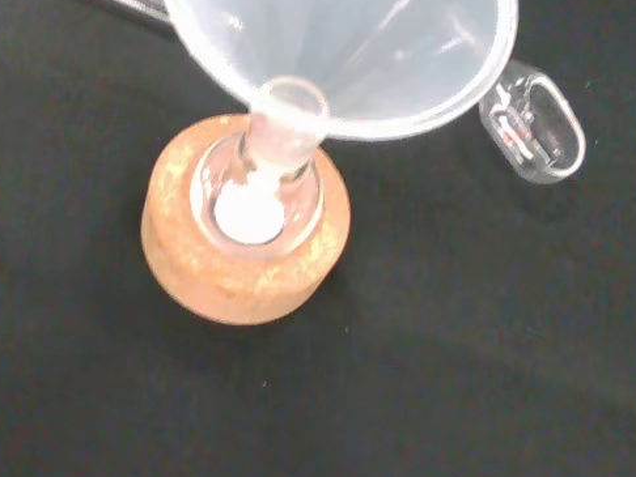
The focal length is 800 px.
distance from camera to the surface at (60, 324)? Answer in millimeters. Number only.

292

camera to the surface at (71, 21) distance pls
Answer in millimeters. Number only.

349

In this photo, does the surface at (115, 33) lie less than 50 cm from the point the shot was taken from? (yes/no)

Yes.

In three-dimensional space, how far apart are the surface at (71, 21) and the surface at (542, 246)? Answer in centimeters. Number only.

24

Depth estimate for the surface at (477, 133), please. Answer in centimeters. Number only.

40

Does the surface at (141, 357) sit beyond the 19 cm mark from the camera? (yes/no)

Yes.

